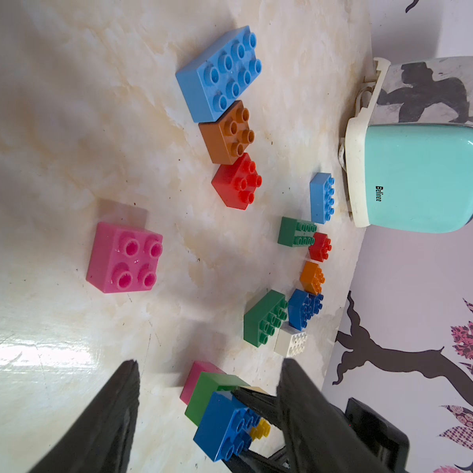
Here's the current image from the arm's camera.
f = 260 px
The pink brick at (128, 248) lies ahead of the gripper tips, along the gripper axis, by five centimetres.
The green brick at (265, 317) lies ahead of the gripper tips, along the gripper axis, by fifteen centimetres.
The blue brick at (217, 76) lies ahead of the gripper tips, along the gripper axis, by twelve centimetres.
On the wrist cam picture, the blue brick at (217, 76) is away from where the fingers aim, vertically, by nine centimetres up.
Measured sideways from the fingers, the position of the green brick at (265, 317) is six centimetres to the right.
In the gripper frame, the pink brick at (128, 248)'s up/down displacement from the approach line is two centimetres up.
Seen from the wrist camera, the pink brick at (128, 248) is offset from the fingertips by four centimetres to the left.
